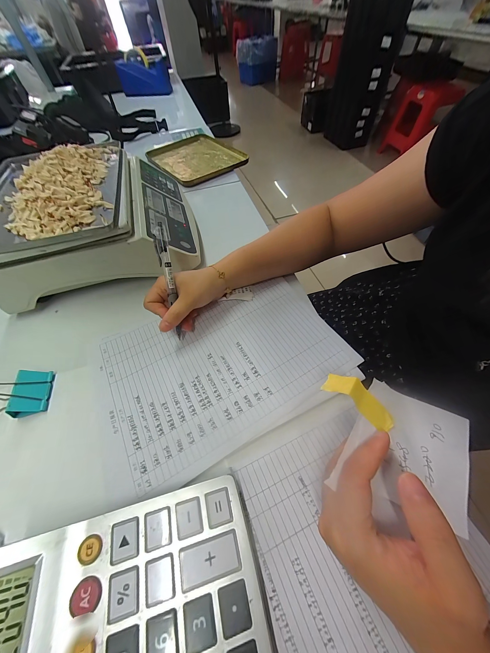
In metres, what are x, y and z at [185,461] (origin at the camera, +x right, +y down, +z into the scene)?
(-0.060, 0.136, 0.221)

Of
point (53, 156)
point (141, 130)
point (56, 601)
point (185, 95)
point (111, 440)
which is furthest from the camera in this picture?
point (185, 95)

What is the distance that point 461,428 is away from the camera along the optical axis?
17.1 centimetres

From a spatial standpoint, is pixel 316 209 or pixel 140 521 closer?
pixel 140 521

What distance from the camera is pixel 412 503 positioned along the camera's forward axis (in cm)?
11.6

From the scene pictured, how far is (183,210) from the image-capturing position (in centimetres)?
42.1

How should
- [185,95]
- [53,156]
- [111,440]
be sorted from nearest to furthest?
1. [111,440]
2. [53,156]
3. [185,95]

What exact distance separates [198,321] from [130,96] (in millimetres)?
1360

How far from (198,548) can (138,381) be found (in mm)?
173

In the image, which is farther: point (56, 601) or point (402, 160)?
point (402, 160)

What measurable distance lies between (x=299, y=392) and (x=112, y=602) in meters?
0.218

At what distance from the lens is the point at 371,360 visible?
39.4cm

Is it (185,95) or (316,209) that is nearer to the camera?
(316,209)

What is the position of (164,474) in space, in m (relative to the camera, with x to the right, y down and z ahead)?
(-0.079, 0.145, 0.216)

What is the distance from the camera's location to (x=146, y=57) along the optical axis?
3.162 feet

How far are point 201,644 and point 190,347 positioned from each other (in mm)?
239

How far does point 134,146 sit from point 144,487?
3.118ft

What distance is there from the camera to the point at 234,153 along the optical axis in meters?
0.612

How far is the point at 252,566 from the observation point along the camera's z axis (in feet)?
0.561

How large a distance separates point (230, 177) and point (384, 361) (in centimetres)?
53.9

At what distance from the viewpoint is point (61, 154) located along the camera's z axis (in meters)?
0.333

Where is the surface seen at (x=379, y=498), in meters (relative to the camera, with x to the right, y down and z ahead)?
(0.093, 0.119, 0.153)

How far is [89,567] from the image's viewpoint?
16.4 cm
